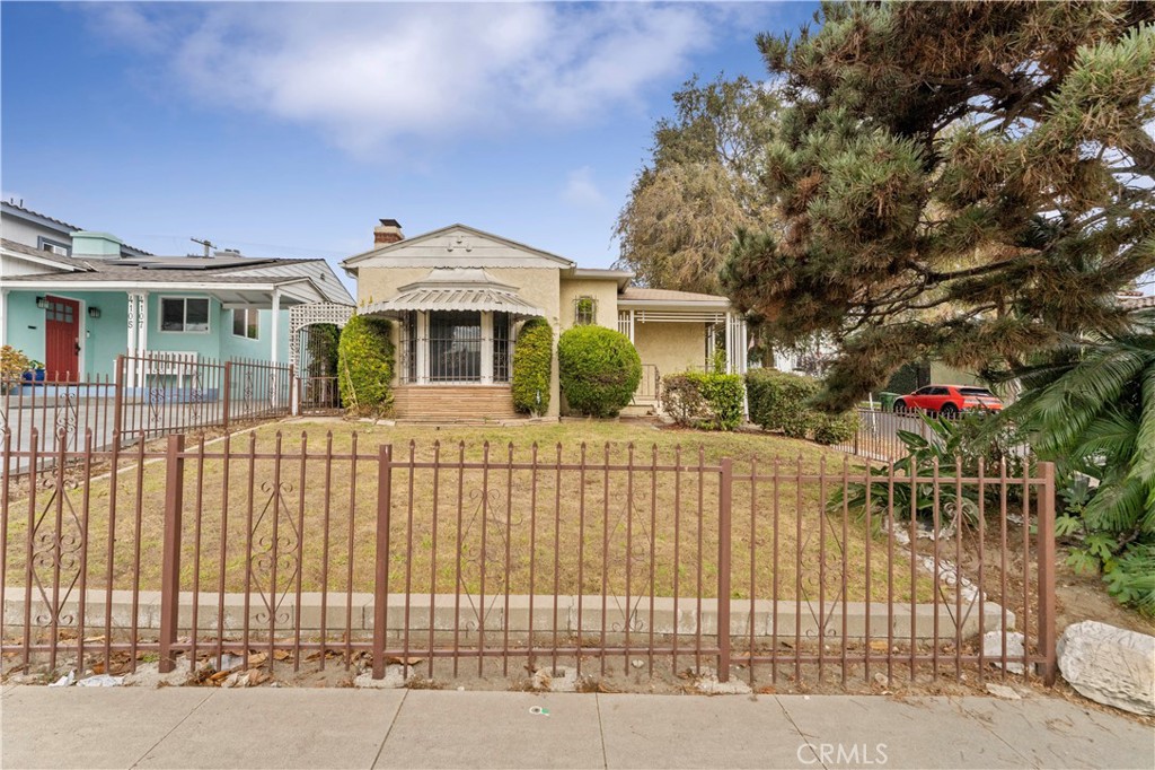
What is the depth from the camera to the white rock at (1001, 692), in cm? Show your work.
Edges: (985, 689), (1021, 696)
True size parallel to the image plane ≈ 22.3 cm
Size in pixels = sqrt((1021 - 985)^2 + (696 - 689)^2) = 37 px
Focal length ≈ 540 px
Depth = focal length * true size / size in pixels = 540 * 22.3 / 37 = 325.5 cm
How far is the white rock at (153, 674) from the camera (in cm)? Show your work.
Edges: (124, 677), (190, 673)
True size parallel to the image plane ≈ 39.9 cm
Size in pixels = sqrt((190 - 124)^2 + (677 - 673)^2) = 66 px
Depth = focal length * true size / size in pixels = 540 * 39.9 / 66 = 326.5 cm
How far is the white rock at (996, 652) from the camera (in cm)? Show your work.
Edges: (1011, 631), (1011, 673)
True size parallel to the image plane ≈ 28.1 cm
Size in pixels = 673 - 631 = 42 px
Depth = focal length * true size / size in pixels = 540 * 28.1 / 42 = 361.3 cm
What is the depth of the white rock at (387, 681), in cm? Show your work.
Edges: (353, 679), (406, 678)
True size parallel to the image plane ≈ 32.0 cm
Size in pixels = sqrt((406 - 353)^2 + (679 - 678)^2) = 53 px
Depth = focal length * true size / size in pixels = 540 * 32.0 / 53 = 326.0 cm
